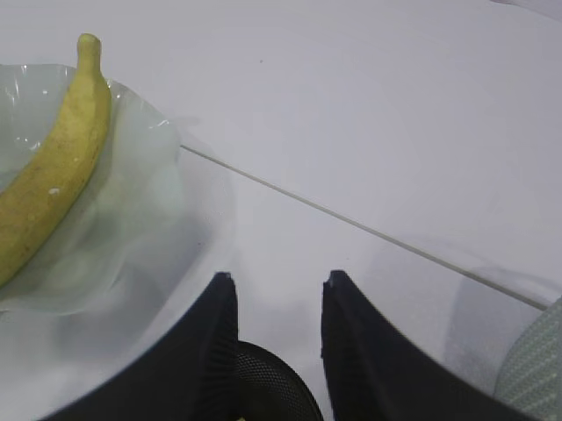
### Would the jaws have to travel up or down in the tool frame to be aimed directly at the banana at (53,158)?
Shift down.

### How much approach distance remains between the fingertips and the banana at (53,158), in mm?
Around 200 mm to go.

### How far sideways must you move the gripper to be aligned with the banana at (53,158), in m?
Best guess: 0.16 m left.

